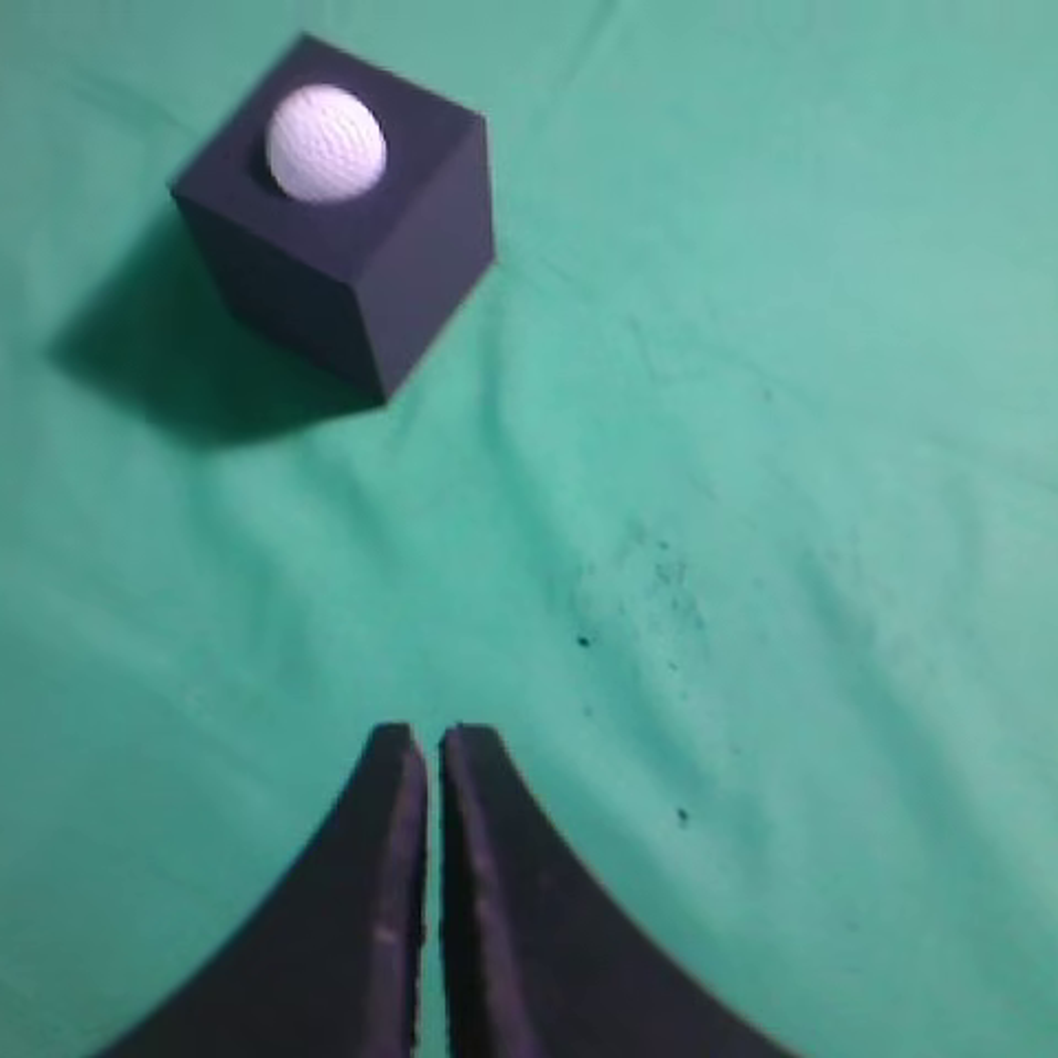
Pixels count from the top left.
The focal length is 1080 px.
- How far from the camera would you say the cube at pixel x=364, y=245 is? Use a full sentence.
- In camera coordinates, the cube at pixel x=364, y=245 has a depth of 36.0 centimeters.
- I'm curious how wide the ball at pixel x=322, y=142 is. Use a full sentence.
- Measured across, the ball at pixel x=322, y=142 comes to 4.0 centimeters.
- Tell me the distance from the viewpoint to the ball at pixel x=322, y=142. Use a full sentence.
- In this image, the depth of the ball at pixel x=322, y=142 is roughly 36.1 centimeters.
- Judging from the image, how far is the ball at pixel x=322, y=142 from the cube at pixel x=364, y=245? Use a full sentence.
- A string stretched from the ball at pixel x=322, y=142 to the cube at pixel x=364, y=245 would measure 3.7 centimeters.
